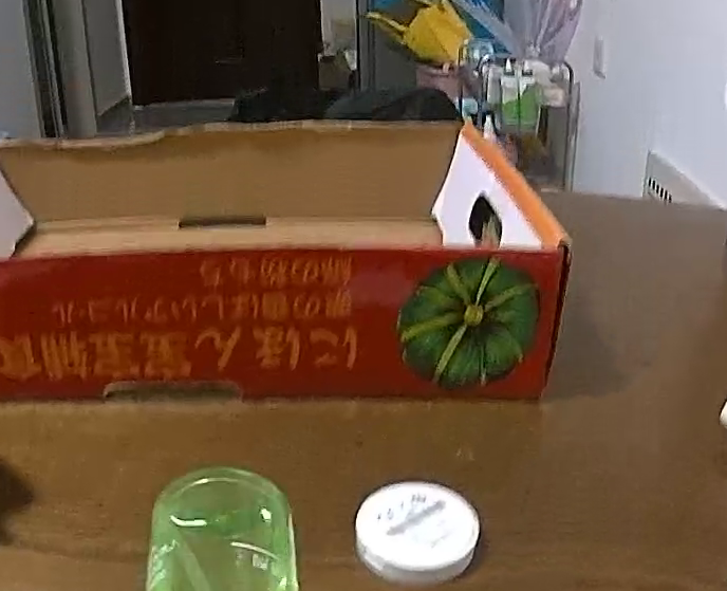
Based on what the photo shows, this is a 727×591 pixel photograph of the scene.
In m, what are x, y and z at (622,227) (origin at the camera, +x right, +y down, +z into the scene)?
(0.191, -0.055, 0.558)

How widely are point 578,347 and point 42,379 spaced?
0.25 meters

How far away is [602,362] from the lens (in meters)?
0.37

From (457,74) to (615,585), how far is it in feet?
7.48

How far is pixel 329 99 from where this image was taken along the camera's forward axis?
160.6 centimetres

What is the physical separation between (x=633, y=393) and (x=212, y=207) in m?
0.30

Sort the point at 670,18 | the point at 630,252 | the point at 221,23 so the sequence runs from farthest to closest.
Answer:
the point at 221,23
the point at 670,18
the point at 630,252

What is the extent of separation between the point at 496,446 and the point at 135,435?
5.66 inches

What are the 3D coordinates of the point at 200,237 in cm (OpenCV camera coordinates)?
(-10.4, -3.9, 50.1)

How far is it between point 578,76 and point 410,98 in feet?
2.06

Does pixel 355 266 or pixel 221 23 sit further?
pixel 221 23

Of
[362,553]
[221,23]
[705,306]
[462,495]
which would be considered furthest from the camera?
[221,23]

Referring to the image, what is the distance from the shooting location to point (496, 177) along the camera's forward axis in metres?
0.42

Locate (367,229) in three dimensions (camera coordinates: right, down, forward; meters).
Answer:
(0.003, -0.043, 0.520)

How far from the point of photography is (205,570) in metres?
0.13

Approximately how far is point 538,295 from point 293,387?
10.8 cm

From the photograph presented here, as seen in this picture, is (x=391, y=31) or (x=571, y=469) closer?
(x=571, y=469)

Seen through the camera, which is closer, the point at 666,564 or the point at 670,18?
the point at 666,564

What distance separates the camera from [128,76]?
180.79 inches

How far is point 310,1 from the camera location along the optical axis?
447.6cm

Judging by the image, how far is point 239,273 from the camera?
0.30m

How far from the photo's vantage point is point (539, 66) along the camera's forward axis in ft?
6.41

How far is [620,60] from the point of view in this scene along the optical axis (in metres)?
1.64
